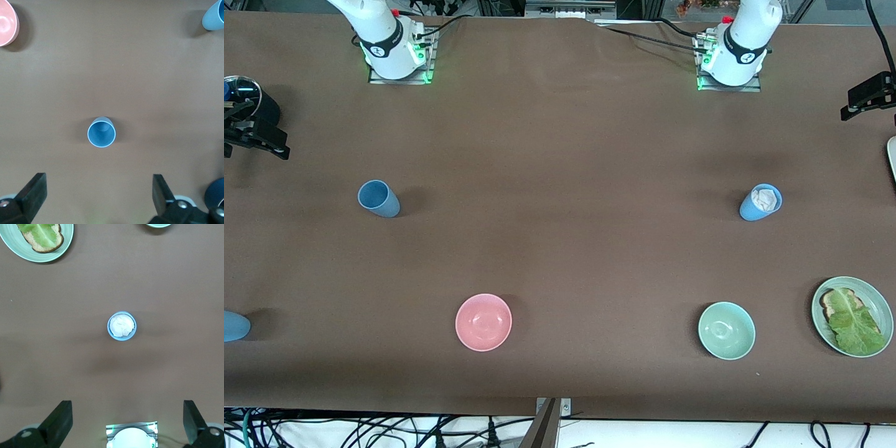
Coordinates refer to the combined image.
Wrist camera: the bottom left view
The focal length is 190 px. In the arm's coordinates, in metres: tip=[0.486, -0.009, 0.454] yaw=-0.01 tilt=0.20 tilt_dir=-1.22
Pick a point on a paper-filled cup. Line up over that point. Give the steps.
Paper-filled cup: pixel (122, 325)
Going straight down, the gripper lands at: (126, 317)
Offset right in the image ≈ -0.012 m
Offset up in the image ≈ -0.022 m
Image right, in the arm's axes = (cos(yaw), sin(yaw)) = (cos(-0.01), sin(-0.01)) = (1.000, -0.010)
Image up, in the arm's axes = (-sin(yaw), cos(yaw)) = (0.010, 1.000)
Move = offset right × image right + offset up × image up = -0.012 × (1.000, -0.010) + (-0.022) × (0.010, 1.000) = (-0.012, -0.022) m
New position = tip + move = (0.486, -0.009) + (-0.012, -0.022) = (0.474, -0.031) m
Distance to move = √((-0.012)² + (-0.022)²) = 0.025 m
Lined up before moving (within 0.02 m)? 0.025 ≥ 0.02, so no
